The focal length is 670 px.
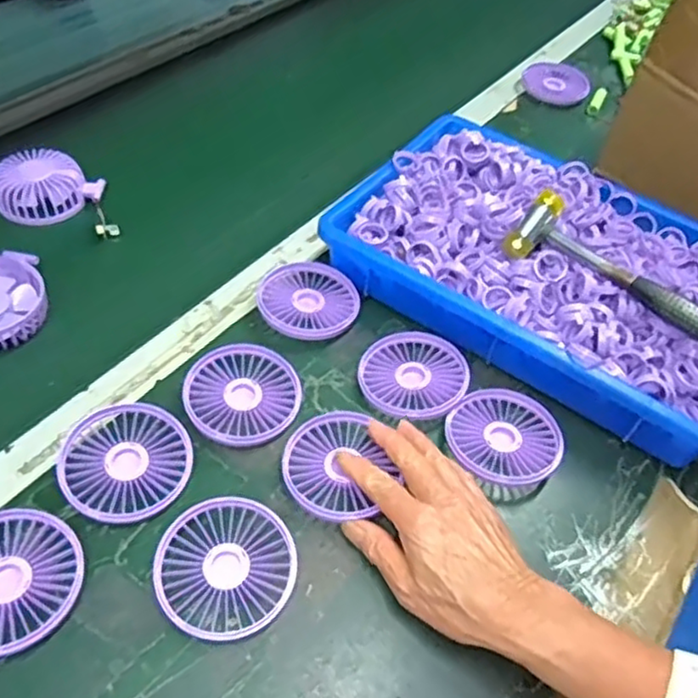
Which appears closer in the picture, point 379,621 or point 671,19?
point 379,621

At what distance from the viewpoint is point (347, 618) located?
42.9cm

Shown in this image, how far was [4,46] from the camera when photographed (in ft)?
3.086

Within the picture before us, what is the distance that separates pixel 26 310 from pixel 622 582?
1.677ft

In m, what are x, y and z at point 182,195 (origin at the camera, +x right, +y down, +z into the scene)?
(-0.234, -0.215, 0.936)

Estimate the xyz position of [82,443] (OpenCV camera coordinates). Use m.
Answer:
(-0.188, 0.067, 0.471)

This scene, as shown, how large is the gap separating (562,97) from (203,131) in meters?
0.491

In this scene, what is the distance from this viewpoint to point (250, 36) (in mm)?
977

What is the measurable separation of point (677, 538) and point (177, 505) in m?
0.358

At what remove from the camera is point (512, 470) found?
0.504m

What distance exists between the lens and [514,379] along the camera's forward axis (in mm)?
561

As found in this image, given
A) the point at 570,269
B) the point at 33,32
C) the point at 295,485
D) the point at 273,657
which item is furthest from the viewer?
the point at 33,32

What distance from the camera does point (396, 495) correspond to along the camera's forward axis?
0.440m

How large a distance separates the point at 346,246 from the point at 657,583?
1.140 feet

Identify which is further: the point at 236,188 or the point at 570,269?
the point at 236,188

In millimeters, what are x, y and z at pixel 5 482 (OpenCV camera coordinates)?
(-241, 94, 469)

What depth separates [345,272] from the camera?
59.8cm

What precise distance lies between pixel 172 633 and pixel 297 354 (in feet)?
0.782

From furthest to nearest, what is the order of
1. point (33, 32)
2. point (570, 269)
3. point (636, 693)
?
point (33, 32) → point (570, 269) → point (636, 693)

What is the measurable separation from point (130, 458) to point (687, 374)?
16.41 inches

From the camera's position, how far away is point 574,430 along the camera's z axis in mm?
537

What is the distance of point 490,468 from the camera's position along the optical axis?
504 millimetres

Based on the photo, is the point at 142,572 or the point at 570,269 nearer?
the point at 142,572
